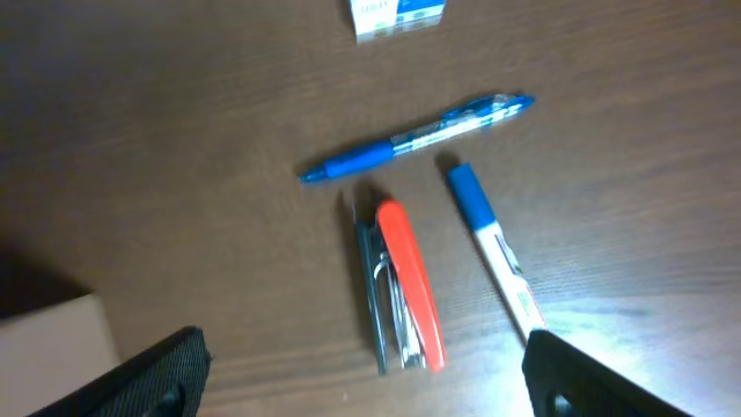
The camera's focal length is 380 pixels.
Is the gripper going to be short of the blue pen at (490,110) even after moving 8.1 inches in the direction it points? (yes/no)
no
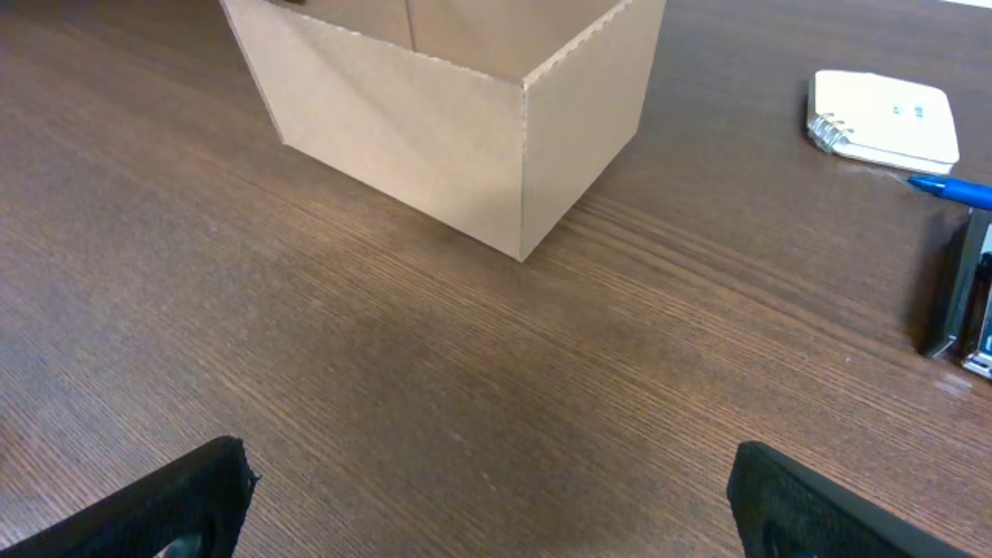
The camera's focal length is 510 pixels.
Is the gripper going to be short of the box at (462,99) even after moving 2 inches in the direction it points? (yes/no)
yes
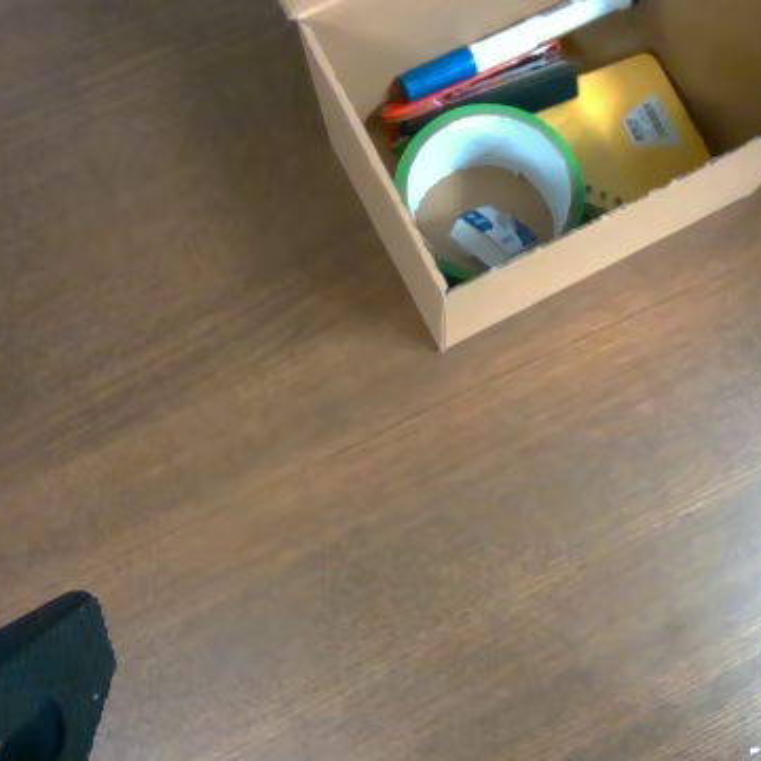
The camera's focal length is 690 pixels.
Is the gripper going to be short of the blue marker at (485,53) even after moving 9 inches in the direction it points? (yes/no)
yes
